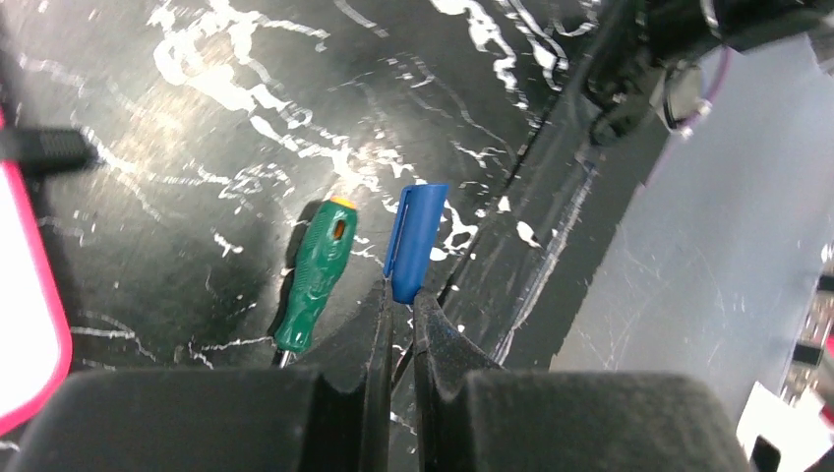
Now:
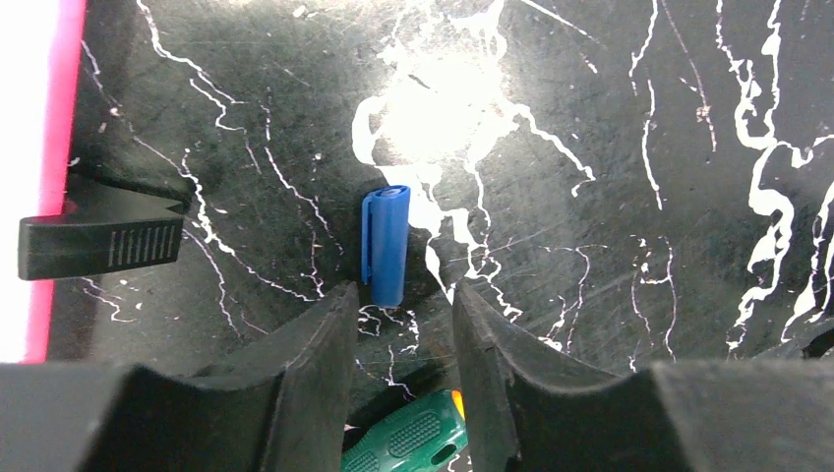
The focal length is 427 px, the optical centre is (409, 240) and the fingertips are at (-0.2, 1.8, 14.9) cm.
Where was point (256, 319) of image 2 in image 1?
[174, 208]
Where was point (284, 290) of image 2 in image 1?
[180, 181]
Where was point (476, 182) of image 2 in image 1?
[252, 66]
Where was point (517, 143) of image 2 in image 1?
[263, 33]
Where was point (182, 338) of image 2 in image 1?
[133, 242]
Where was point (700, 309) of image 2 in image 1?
[472, 89]
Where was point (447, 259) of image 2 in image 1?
[270, 121]
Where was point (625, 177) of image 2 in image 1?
[345, 27]
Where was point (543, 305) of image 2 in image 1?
[357, 127]
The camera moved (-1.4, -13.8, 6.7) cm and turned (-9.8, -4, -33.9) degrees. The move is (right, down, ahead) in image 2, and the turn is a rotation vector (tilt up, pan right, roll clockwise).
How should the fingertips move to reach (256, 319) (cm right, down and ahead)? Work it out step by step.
Same point in image 1: (174, 208)
Lens distortion: small
Corrected for the turn = (174, 208) rotated by (9.8, 4, 33.9) degrees = (278, 18)
Shift in y = 18 - 319 = -301 px
Pixels from centre = 18 - 240 = -222 px
Depth = (focal length × move down - pixels from centre × move ahead) / shift = (427 × (-13.8) - (-222) × 6.7) / (-301) = (-5892.6 - (-1487.4)) / (-301) = -4405.2 / (-301) = 14.6 cm
Right of the camera = (x - centre x) × depth / focal length = (256 - 409) × 14.6 / 427 = -5.2 cm
Down from the camera = (y - centre y) × depth / focal length = (319 - 240) × 14.6 / 427 = 2.7 cm
Offset = (right, down, depth) - fingertips = (-5.2, 2.7, 14.6) - (-0.2, 1.8, 14.9) = (-5.0, 0.9, -0.3) cm
Is that point where the fingertips would close? no
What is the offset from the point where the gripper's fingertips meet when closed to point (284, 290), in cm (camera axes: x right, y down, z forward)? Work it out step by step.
Same point in image 1: (180, 181)
Lens distortion: small
Corrected for the turn = (180, 181) rotated by (9.8, 4, 33.9) degrees = (297, -4)
Shift in y = -4 - 290 = -294 px
Pixels from centre = -4 - 240 = -244 px
Depth = (focal length × move down - pixels from centre × move ahead) / shift = (427 × (-13.8) - (-244) × 6.7) / (-294) = (-5892.6 - (-1634.8)) / (-294) = -4257.8 / (-294) = 14.5 cm
Right of the camera = (x - centre x) × depth / focal length = (284 - 409) × 14.5 / 427 = -4.2 cm
Down from the camera = (y - centre y) × depth / focal length = (290 - 240) × 14.5 / 427 = 1.7 cm
Offset = (right, down, depth) - fingertips = (-4.2, 1.7, 14.5) - (-0.2, 1.8, 14.9) = (-4.0, -0.1, -0.4) cm
Is that point where the fingertips would close? maybe
